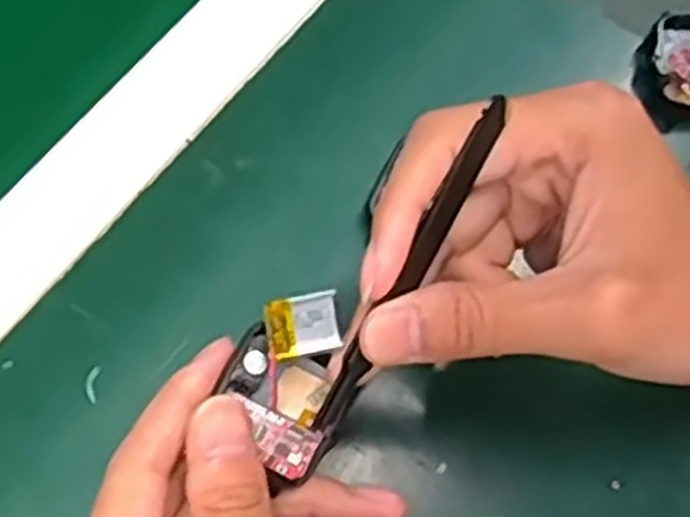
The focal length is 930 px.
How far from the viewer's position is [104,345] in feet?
1.129

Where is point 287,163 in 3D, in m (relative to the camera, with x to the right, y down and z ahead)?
(-0.024, -0.039, 0.379)

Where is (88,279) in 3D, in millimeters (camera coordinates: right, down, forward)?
(-99, 8, 353)

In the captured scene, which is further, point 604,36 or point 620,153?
point 604,36

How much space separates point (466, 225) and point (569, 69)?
0.154 meters

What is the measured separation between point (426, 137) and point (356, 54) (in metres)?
0.142

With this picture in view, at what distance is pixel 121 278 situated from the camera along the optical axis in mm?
354

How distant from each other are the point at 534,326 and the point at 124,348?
16.1 centimetres

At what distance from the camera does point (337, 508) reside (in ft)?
0.897

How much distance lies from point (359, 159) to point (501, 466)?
0.132m

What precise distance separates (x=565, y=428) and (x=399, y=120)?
0.138 metres

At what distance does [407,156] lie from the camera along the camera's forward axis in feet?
0.873

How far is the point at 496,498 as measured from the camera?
34.2 centimetres

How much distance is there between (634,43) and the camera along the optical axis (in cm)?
40.9

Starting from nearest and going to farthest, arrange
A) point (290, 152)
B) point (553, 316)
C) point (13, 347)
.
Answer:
point (553, 316)
point (13, 347)
point (290, 152)

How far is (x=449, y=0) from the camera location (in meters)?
0.404

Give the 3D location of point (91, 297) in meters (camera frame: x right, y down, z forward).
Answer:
(-0.097, 0.015, 0.350)

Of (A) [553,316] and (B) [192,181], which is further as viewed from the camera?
(B) [192,181]

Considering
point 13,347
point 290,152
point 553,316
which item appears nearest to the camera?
point 553,316

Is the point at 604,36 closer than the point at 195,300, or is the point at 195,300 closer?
the point at 195,300

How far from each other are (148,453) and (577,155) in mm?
144

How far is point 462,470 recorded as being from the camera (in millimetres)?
344

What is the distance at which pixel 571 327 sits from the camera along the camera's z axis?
9.95 inches
